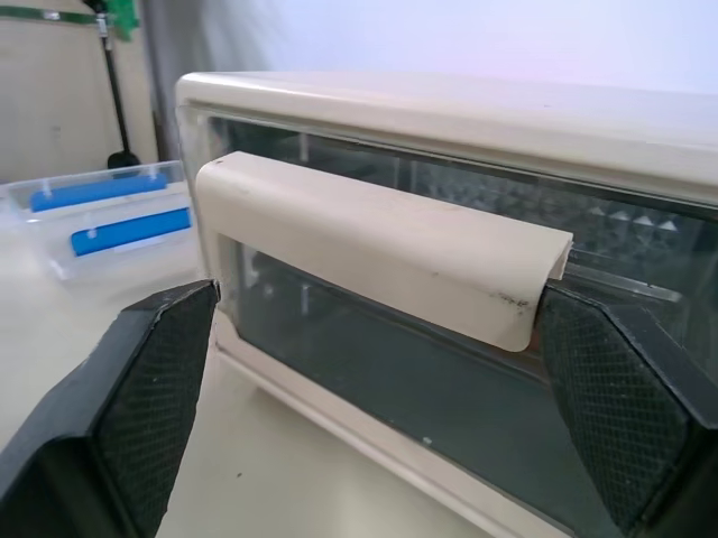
**which one is more distant the spot at [537, 284] or the handle at [370, 247]**
the handle at [370, 247]

**I'm trying to figure out if the spot at [655, 395] or the spot at [549, 356] is closer to the camera. Which?**
the spot at [655, 395]

**I'm trying to tell which is farther from the camera, the spot at [293, 117] or the spot at [153, 515].**
the spot at [293, 117]

**What distance is there between the handle at [370, 247] and the spot at [472, 307]?**
3.2 centimetres

**Quick sanity check: the spot at [486, 313] more than 21 centimetres out from the camera?**
no

